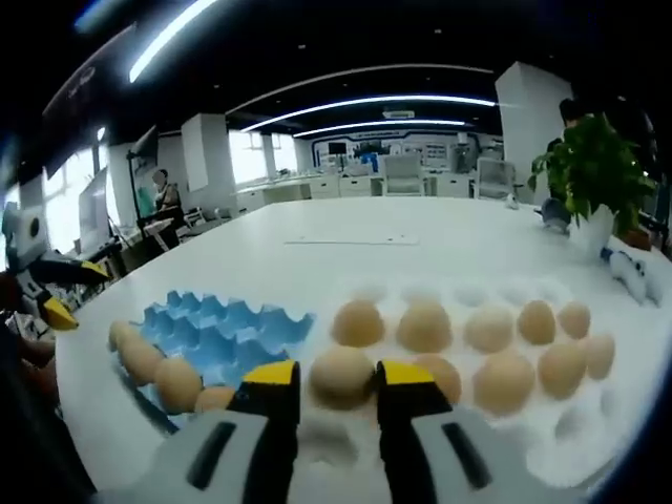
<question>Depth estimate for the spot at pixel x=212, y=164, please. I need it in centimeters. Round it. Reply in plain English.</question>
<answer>The spot at pixel x=212, y=164 is at a depth of 346cm.</answer>
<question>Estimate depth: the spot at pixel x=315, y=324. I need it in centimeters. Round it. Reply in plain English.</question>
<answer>From where the picture was taken, the spot at pixel x=315, y=324 is about 18cm away.</answer>
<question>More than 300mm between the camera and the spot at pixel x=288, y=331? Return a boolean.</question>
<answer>false</answer>
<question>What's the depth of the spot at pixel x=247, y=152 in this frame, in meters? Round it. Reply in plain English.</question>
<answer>The spot at pixel x=247, y=152 has a depth from the camera of 5.10m.</answer>
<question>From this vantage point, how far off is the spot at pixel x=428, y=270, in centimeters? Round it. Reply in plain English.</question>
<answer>Along the camera's viewing axis, the spot at pixel x=428, y=270 is 31cm out.</answer>
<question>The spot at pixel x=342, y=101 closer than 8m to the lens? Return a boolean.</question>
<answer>true</answer>
